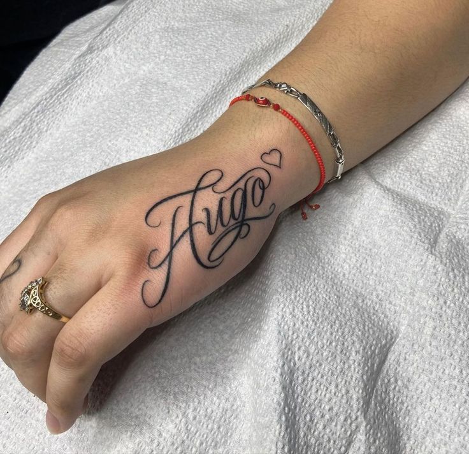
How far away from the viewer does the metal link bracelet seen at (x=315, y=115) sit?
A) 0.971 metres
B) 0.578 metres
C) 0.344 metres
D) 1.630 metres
C) 0.344 metres
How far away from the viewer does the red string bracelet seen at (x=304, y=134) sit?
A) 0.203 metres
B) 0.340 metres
B) 0.340 metres
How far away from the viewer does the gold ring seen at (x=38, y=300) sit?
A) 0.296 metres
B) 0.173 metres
A) 0.296 metres
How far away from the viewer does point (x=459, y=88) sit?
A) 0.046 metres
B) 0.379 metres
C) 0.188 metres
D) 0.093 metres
B) 0.379 metres
